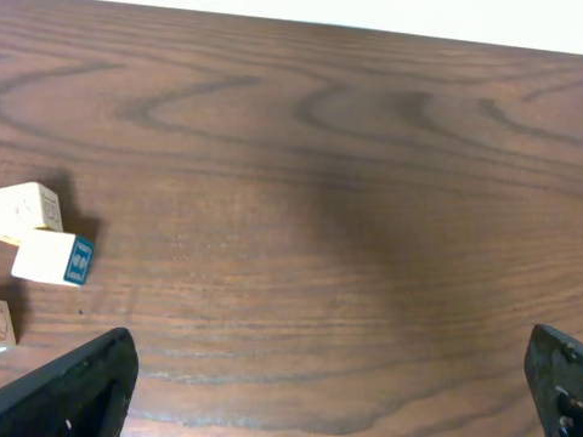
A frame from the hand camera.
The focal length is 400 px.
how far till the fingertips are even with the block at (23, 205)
The block at (23, 205): 157 mm.
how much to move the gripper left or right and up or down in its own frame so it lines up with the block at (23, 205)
It's 193 mm left and 26 mm down.
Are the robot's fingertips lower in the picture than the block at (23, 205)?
Yes.
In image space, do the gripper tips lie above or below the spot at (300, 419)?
The gripper tips appear above the spot at (300, 419) in the shot.
